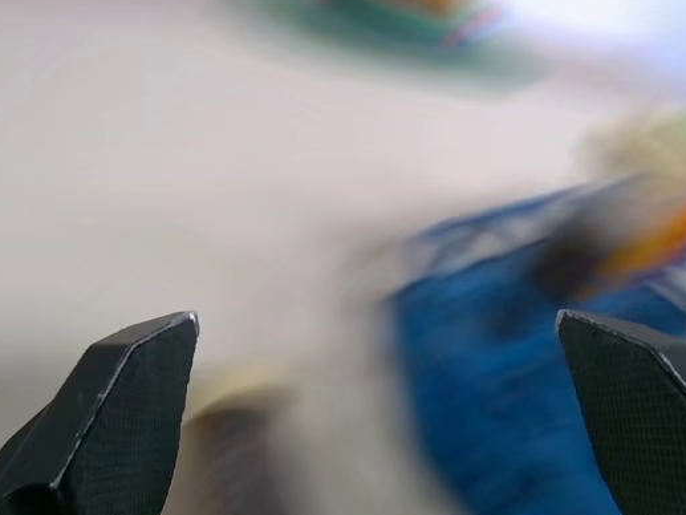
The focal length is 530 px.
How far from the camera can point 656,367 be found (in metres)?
0.072

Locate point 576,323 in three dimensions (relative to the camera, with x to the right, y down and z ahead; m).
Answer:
(0.043, 0.012, 0.096)

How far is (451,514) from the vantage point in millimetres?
164

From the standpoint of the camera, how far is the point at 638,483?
0.076 metres

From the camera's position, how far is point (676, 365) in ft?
0.230

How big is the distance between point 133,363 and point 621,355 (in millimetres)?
73

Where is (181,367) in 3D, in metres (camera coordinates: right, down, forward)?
(-0.029, 0.020, 0.092)

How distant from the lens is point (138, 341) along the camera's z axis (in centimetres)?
7.6

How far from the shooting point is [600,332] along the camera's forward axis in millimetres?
87

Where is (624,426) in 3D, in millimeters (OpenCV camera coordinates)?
(44, 26, 80)

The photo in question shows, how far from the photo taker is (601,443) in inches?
3.45

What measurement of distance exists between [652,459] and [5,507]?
0.082 m

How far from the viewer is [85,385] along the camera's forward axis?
0.217ft

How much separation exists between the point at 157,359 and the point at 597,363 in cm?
7.3

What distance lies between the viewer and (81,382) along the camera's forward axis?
0.219 feet
